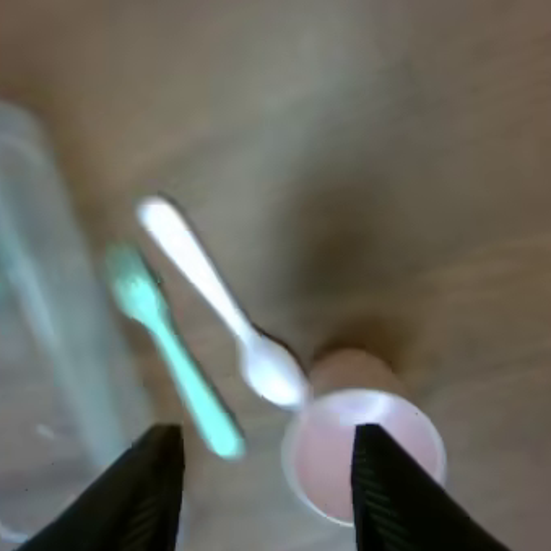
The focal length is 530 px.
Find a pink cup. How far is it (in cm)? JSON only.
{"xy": [324, 455], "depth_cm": 26.8}
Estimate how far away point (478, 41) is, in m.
0.30
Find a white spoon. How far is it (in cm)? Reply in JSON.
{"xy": [215, 303], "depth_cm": 33.7}
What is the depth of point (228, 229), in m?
0.33
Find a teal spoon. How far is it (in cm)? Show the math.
Location: (168, 353)
Edge pixels: (111, 248), (231, 458)
Apparent size = √((231 - 111)² + (458 - 248)²) = 242 px
Physical size ≈ 16.1 cm
Depth = focal length · physical size / apparent size = 530 · 16.1 / 242 = 35.3 cm
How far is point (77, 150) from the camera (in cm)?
32.9
